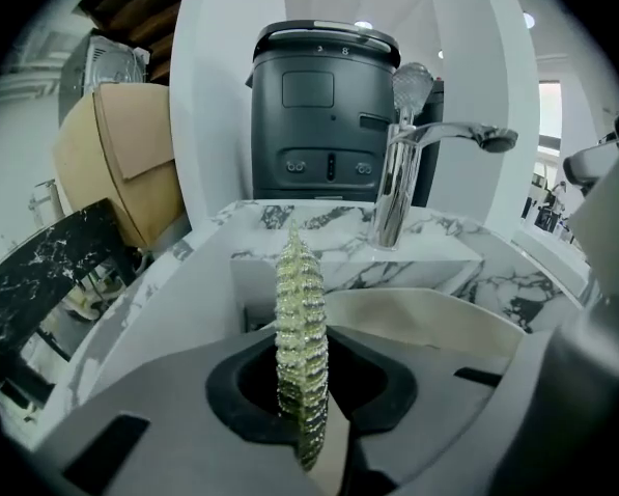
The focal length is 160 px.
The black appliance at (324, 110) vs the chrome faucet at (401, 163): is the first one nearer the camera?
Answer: no
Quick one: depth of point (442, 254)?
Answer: 18.8cm
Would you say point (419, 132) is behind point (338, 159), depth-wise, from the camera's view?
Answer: no
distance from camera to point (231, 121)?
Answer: 54.5cm
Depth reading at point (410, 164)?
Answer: 14.2cm
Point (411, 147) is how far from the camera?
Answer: 13.3cm
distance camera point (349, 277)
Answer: 18.3cm
